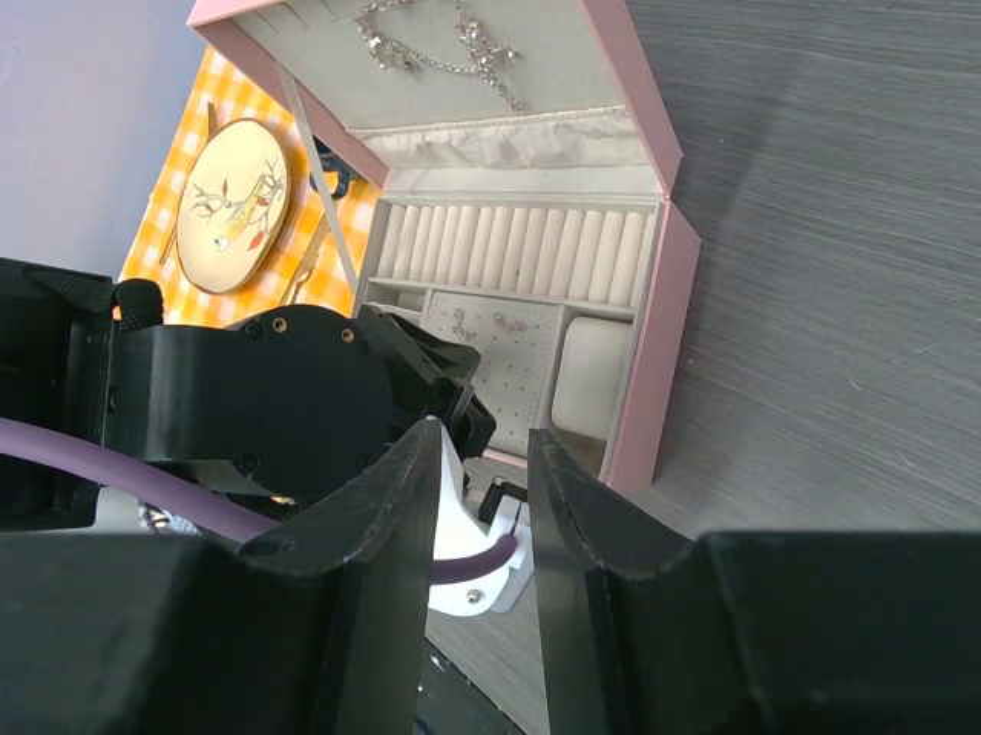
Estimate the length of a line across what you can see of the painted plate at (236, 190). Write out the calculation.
True size ~ 19.3 cm
Edges: (193, 282), (269, 130)
Size in the image = sqrt((269 - 193)**2 + (282 - 130)**2) = 170 px
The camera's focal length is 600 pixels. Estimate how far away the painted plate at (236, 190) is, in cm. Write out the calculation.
Depth = focal length * true size / size in the image = 600 * 19.3 / 170 = 68.1 cm
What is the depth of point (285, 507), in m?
0.18
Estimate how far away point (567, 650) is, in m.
0.07
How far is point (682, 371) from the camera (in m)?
0.40
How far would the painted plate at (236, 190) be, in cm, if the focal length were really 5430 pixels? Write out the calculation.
Depth = focal length * true size / size in the image = 5430 * 19.3 / 170 = 616.5 cm
